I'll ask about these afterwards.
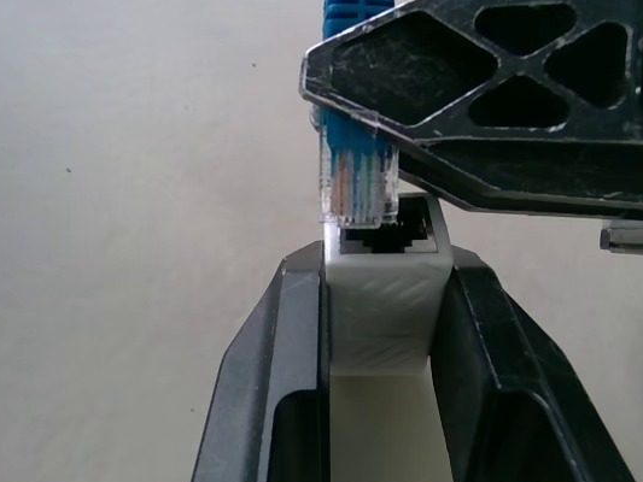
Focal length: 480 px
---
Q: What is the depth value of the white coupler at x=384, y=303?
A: Around 7.8 cm.
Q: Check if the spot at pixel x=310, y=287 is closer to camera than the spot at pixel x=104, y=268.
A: Yep.
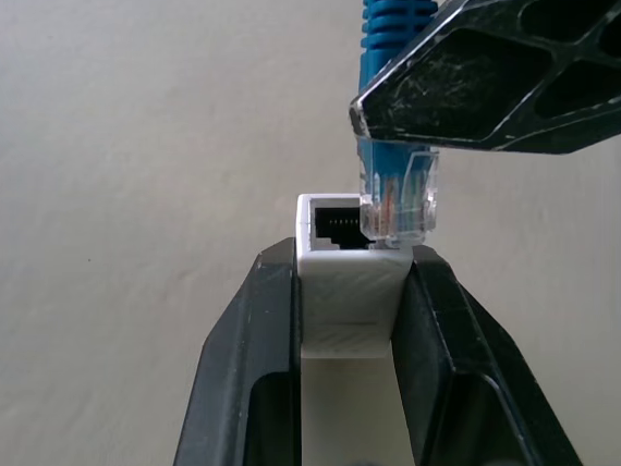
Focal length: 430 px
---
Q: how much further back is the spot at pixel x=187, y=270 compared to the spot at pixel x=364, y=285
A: Around 2.7 cm.
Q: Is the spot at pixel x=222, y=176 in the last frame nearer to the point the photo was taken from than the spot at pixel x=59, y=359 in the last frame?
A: Nope.
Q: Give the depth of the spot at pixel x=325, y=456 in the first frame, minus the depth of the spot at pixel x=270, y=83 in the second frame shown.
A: -7.8 cm.
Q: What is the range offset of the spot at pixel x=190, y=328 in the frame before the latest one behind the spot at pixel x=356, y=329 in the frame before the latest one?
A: Around 2.4 cm.
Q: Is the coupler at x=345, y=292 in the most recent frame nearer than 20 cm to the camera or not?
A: Yep.
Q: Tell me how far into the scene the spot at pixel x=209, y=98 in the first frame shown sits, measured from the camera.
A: Around 15.4 cm.
